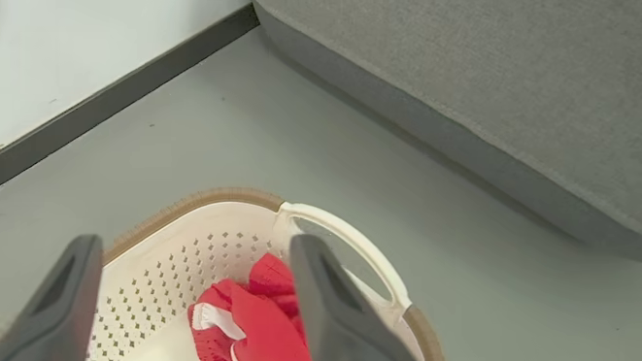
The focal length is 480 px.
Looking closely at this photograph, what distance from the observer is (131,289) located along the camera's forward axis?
0.361 m

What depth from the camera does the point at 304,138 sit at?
62.5 centimetres

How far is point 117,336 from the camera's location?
0.384m

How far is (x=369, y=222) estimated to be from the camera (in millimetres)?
568

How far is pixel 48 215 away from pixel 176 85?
257 mm

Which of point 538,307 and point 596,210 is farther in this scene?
point 538,307

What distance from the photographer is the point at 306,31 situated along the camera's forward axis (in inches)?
21.92

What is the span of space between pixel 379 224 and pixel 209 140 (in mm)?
231

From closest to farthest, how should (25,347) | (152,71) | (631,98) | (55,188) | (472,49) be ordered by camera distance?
(25,347), (631,98), (472,49), (55,188), (152,71)

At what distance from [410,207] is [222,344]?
0.962ft

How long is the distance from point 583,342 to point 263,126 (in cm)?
41.2

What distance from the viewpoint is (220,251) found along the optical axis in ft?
1.339

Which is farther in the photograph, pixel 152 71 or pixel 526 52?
pixel 152 71

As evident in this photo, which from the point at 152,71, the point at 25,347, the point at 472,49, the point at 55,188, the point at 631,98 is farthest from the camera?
the point at 152,71

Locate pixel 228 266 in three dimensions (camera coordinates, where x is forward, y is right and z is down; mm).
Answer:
(422, -81, 78)

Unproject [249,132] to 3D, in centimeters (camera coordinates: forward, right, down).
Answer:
(61.7, -9.2, -6.2)

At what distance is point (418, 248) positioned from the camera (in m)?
0.558

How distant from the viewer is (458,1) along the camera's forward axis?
0.434 metres

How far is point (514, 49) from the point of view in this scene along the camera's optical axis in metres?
0.429

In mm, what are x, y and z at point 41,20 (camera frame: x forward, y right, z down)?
(429, -276, -162)

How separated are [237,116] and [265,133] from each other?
0.152ft

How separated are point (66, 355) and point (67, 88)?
0.523 metres
